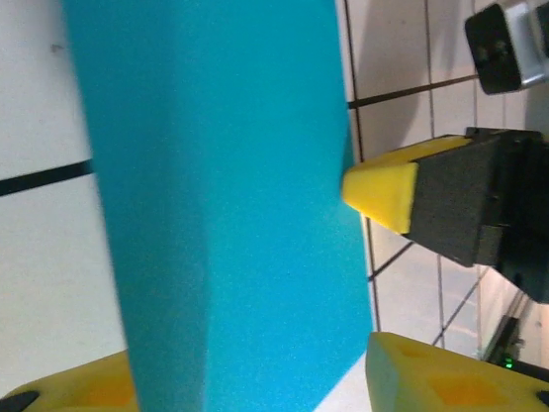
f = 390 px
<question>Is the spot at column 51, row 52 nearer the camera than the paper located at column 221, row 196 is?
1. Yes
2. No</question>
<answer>1</answer>
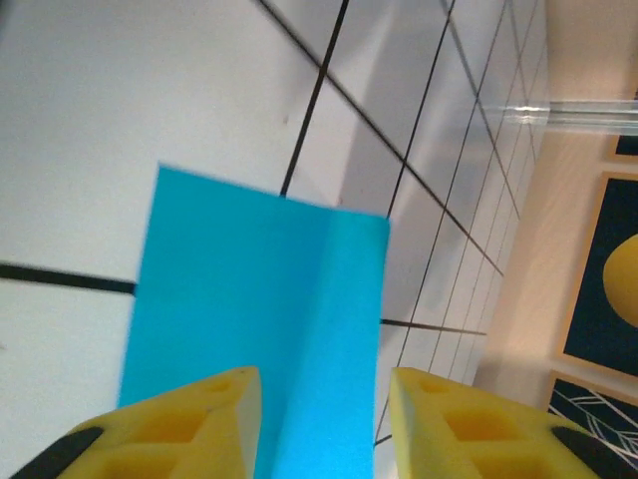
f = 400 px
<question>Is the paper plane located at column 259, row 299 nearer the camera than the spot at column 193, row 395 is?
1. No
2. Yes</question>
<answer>1</answer>
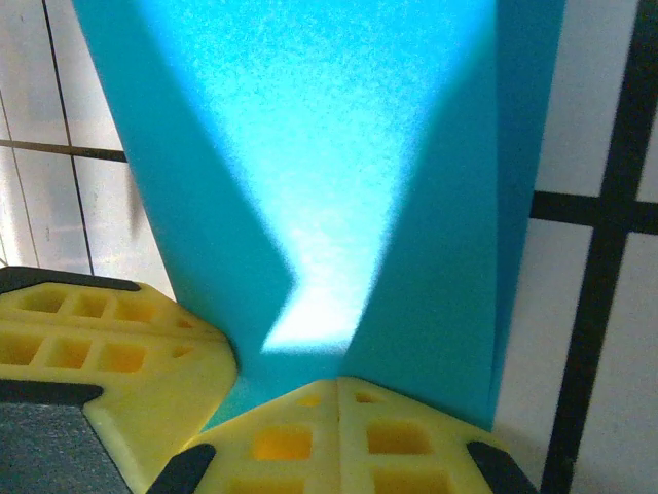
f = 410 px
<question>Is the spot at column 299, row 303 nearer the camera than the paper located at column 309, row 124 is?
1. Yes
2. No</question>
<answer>2</answer>
